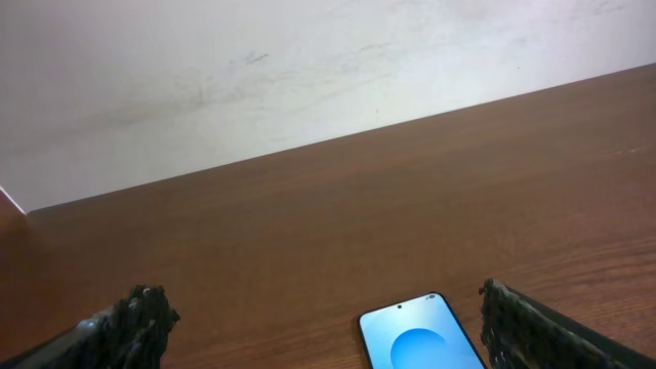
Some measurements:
Measured in 3D, the distance from the spot at pixel column 440, row 30 to the spot at pixel column 84, row 153 is 64.9 cm.
The spot at pixel column 359, row 254 has a depth from the camera of 35.2 cm.
Measured point to point, the spot at pixel column 359, row 254 and the spot at pixel column 541, row 277 are 16.6 cm apart.
